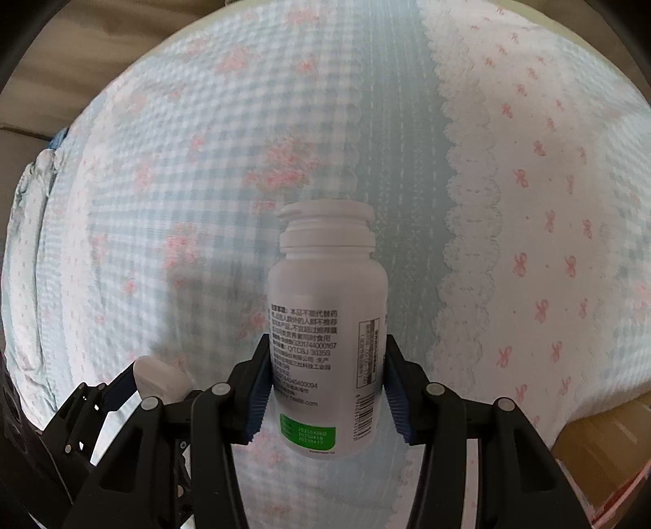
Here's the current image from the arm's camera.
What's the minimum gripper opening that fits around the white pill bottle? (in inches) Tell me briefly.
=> About 1.7 in.
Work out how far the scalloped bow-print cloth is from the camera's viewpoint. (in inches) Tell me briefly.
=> Estimated at 4.7 in.
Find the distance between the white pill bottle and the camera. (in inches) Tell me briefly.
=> Somewhere near 3.1 in.
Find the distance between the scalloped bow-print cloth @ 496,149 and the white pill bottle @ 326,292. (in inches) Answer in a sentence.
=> I get 5.8 in.
